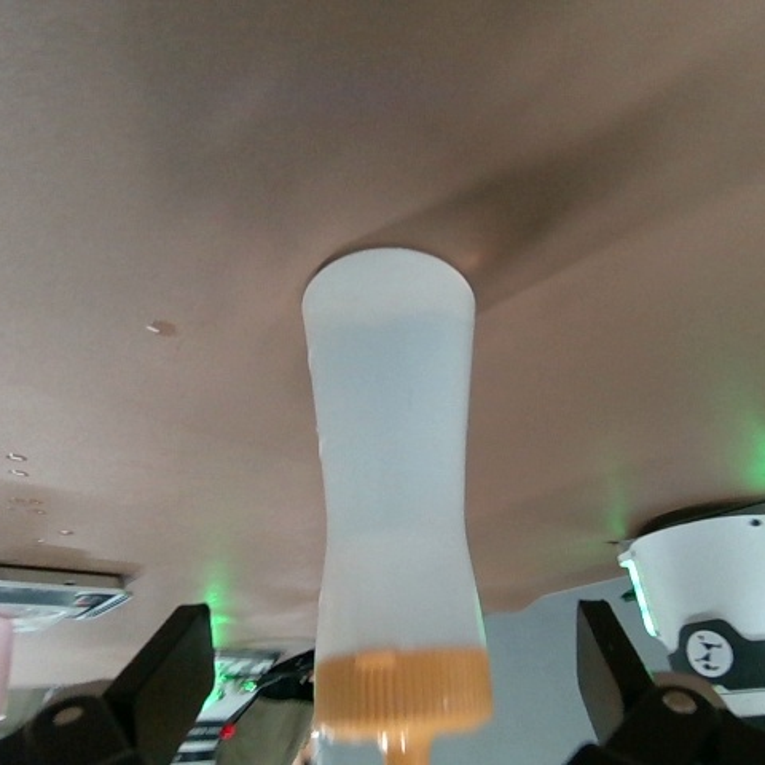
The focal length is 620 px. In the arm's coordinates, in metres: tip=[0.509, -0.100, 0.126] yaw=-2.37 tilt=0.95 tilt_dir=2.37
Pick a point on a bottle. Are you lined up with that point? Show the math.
Bottle: pixel (394, 494)
Where the gripper would land, going straight down: (389, 249)
Error right in the picture ≈ -0.001 m
Error up in the picture ≈ -0.014 m
Picture right, in the arm's axes = (cos(yaw), sin(yaw)) = (cos(-2.37), sin(-2.37)) = (-0.717, -0.697)
Picture up, in the arm's axes = (-sin(yaw), cos(yaw)) = (0.697, -0.717)
Move = error right × picture right + error up × picture up = -0.001 × (-0.717, -0.697) + (-0.014) × (0.697, -0.717) = (-0.009, 0.011) m
Goal = tip + move = (0.509, -0.100) + (-0.009, 0.011) = (0.500, -0.089) m
Length of the move = √((-0.009)² + 0.011²) = 0.014 m
Lined up (within 0.02 m)? 0.014 < 0.02, so yes
